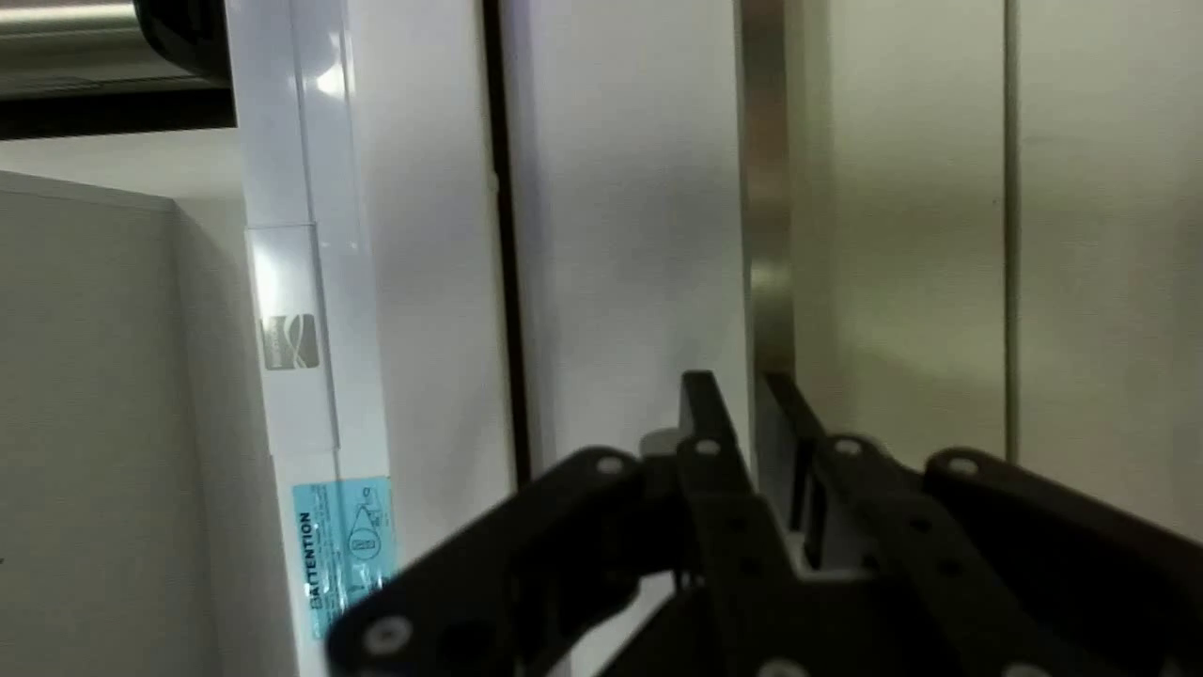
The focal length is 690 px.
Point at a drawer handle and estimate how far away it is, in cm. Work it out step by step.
Pixel: (765, 234)
Edge pixels: (741, 188), (788, 187)
Apparent span = √((788 − 741)² + (188 − 187)²) = 47 px
Actual span ≈ 1.3 cm
Distance = focal length × actual span / apparent span = 690 × 1.3 / 47 = 19.1 cm
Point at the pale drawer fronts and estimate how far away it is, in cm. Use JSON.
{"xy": [902, 226], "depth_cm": 20.9}
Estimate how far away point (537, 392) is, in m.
0.215
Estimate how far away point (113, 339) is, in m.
0.719
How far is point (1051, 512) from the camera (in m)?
0.107
